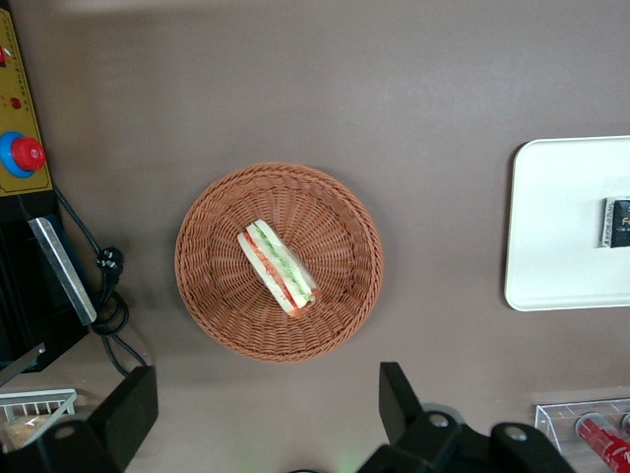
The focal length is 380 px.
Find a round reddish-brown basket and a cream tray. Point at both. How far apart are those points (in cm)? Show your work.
Round reddish-brown basket: at (218, 296), depth ≈ 58.4 cm
Cream tray: at (561, 226), depth ≈ 58.2 cm
Difference in the image plane ≈ 53.7 cm
Depth difference = 58.4 − 58.2 = 0.2 cm
Distance = √(difference in the image plane² + depth difference²) = √(53.7² + 0.2²) = 53.7 cm
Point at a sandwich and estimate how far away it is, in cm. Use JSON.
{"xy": [277, 267], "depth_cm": 50.2}
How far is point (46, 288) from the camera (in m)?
0.527
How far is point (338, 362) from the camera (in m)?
0.636
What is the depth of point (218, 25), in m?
0.511
